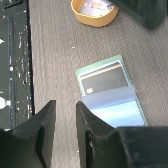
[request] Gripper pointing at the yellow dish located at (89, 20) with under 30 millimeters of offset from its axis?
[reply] no
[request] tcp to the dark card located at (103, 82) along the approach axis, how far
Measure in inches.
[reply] 4.7 inches
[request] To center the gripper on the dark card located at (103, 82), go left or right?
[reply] right
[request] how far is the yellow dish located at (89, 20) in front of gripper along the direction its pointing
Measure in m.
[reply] 0.244 meters
